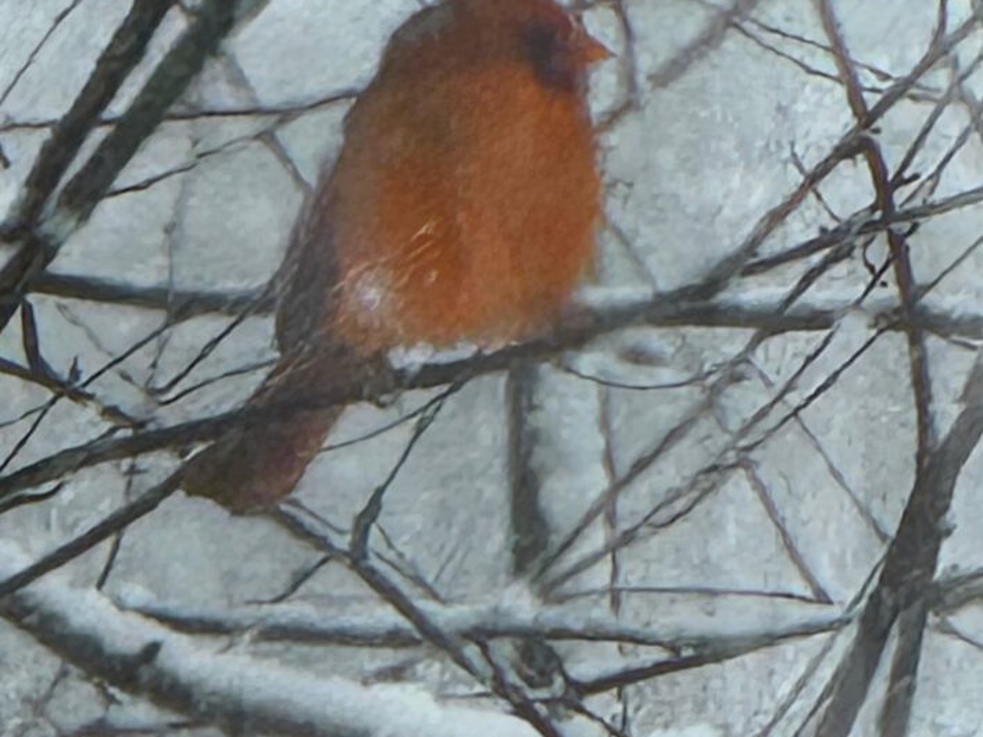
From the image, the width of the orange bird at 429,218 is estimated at 82mm.
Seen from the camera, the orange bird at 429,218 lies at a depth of 999mm.
